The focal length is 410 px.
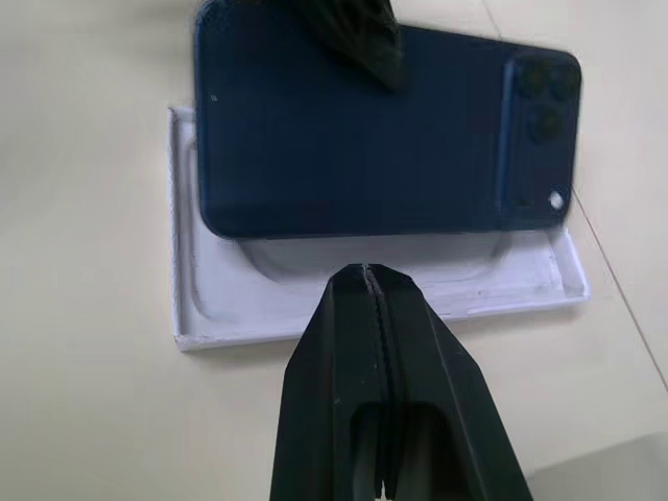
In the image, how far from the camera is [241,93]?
13.3cm

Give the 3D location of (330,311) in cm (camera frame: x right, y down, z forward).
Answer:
(0.0, 1.1, 7.3)

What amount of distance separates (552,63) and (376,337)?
162 mm

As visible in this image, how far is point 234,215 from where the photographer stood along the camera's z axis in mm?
137

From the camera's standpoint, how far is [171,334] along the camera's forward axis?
0.149 meters

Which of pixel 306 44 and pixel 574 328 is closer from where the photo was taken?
pixel 306 44

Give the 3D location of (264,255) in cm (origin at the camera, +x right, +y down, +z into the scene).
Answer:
(-2.6, 0.2, 16.7)

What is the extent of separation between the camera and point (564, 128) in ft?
0.578

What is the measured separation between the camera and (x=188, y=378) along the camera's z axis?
0.145 meters

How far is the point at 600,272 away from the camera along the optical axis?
22.7cm

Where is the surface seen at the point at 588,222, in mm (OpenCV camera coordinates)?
(151, -16, 238)

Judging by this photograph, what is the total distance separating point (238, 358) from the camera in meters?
0.152

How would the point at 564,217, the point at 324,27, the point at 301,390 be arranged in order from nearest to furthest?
the point at 301,390 < the point at 324,27 < the point at 564,217

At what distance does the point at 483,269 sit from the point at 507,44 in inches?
3.87

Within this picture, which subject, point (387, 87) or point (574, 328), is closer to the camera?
point (387, 87)

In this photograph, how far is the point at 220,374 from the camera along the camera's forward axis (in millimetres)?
148

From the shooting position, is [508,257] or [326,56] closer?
[326,56]

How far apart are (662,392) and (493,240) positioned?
11.6 centimetres

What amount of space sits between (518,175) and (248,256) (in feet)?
0.382

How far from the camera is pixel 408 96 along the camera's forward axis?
0.488ft

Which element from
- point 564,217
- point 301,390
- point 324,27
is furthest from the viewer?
point 564,217

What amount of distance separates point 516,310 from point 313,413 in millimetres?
163

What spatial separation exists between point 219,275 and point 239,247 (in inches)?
0.53
